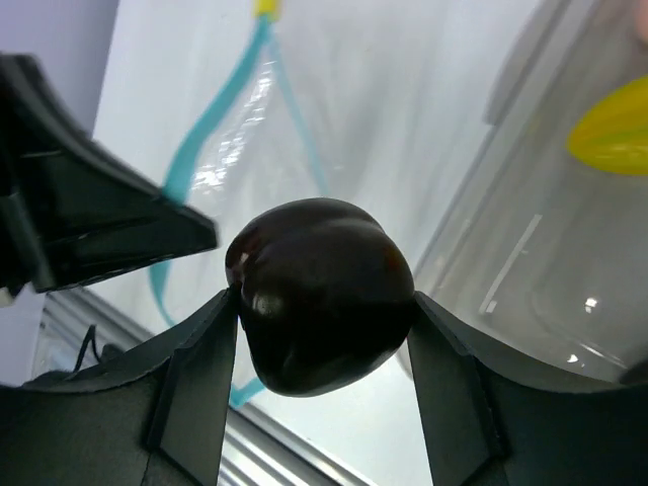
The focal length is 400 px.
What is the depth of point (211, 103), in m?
0.491
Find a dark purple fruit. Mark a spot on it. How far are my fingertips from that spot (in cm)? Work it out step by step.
Where the fingertips would meet: at (323, 299), depth ≈ 14.9 cm
Dark purple fruit: at (322, 294), depth ≈ 11.5 cm
Forward = object depth - fingertip depth = 11.5 - 14.9 = -3.4 cm
Right of the fingertips ≈ 0.0 cm
Down from the fingertips ≈ -0.6 cm
Total distance = √(forward² + right² + down²) = √((-3.4)² + 0.0² + (-0.6)²) = 3.5 cm
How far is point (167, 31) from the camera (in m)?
0.541
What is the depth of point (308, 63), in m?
0.417
